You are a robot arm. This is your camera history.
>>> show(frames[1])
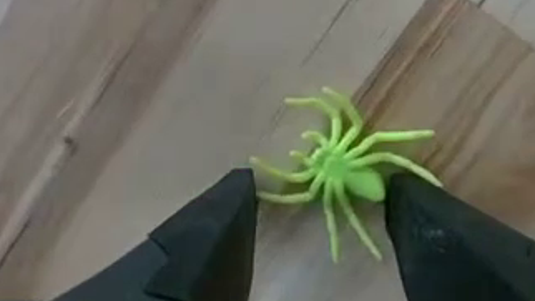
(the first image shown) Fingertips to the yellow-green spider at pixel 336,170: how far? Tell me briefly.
About 0.014 m straight-line.
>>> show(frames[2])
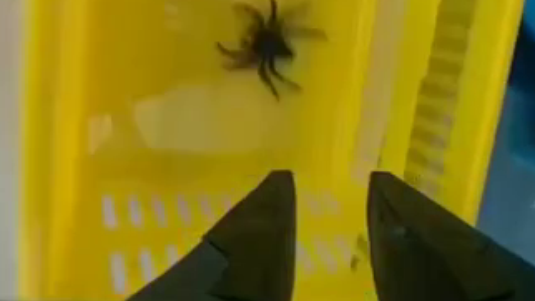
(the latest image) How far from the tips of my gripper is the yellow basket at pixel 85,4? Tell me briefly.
Approximately 0.088 m.
